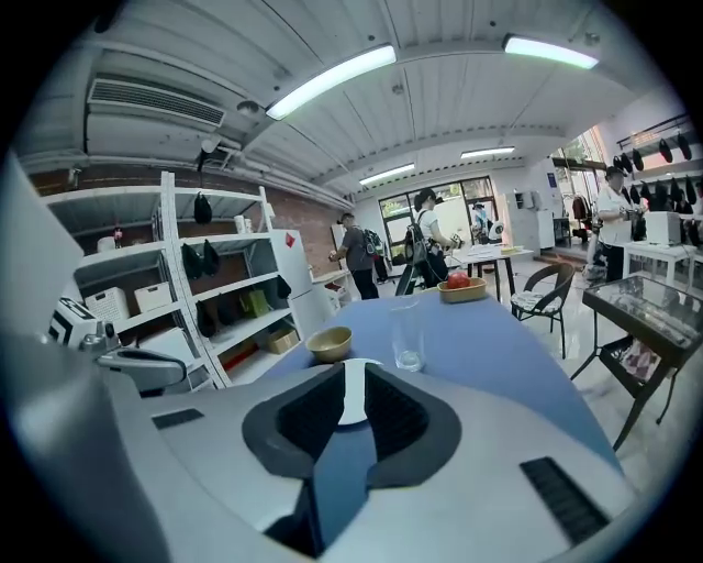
What's the as-the-crow-flies distance from the plate at [354, 390] to the bowl at [328, 343], in cm? They're about 20 centimeters apart.
Point [267, 147] vs the bowl at [328, 343], which is nearer the lens? Closer: the bowl at [328, 343]
Depth to the plate at [354, 390], please. (Unit: cm) It's 26 centimeters away.
Which has the larger depth value, point [434, 229] or point [385, 287]? Point [385, 287], by depth.
Next, the distance between point [264, 321] and point [267, 147]. (Unit: cm) Around 247 centimeters, point to point.
Can you tell how far point [264, 321] is from the camera, in cm? Close to 149 centimeters.
Which one's further back, point [203, 290] or point [380, 153]? point [380, 153]
